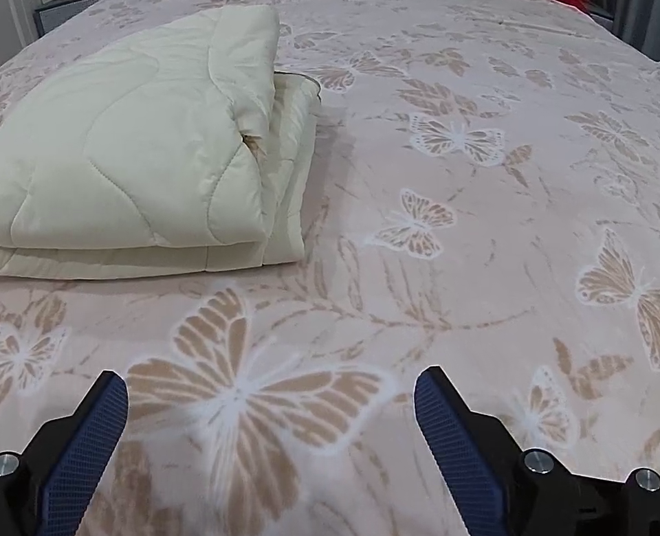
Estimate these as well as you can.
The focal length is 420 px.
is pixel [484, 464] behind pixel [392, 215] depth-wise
no

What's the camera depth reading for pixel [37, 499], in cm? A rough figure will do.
6

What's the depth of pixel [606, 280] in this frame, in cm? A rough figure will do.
29

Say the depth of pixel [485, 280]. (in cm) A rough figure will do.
29

